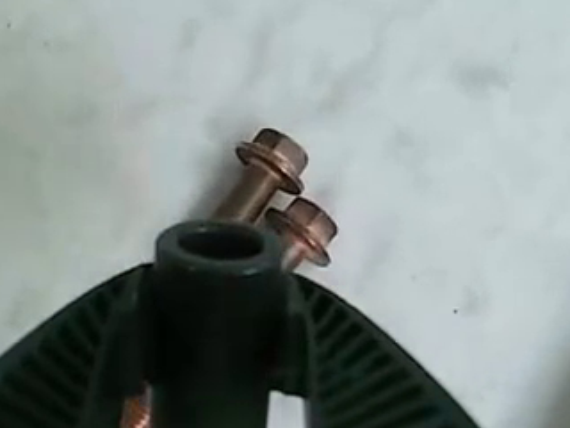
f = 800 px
Question: please estimate depth for the black cylindrical sleeve at (211, 352)
Answer in inches. Roughly is fine. Number only.
Answer: 5

Question: Can you measure the black cylindrical sleeve at (211, 352) to the surface at (378, 364) (inches)? Roughly is fine. Number only.
Answer: 1

Question: How far off is the surface at (189, 364) from whoever took this picture (inches)? Roughly is fine. Number only.
Answer: 5

Question: Say which is more distant from the camera: the surface at (449, 22) or the surface at (378, 364).
Answer: surface at (449, 22)

Question: So how far away from us is the surface at (132, 49) in this picture (inches)? Roughly is fine. Number only.
Answer: 8

Question: Work out how far the surface at (230, 136) is from the camera's viewpoint. Answer in inches. Roughly is fine. Number only.
Answer: 9

Question: Tell me how far into the scene the surface at (499, 257) sits, measured from the camera. Answer in inches. Roughly is fine. Number only.
Answer: 9

Question: Tell me the distance from the camera to the surface at (2, 40). Answer in inches. Roughly is fine. Number only.
Answer: 8

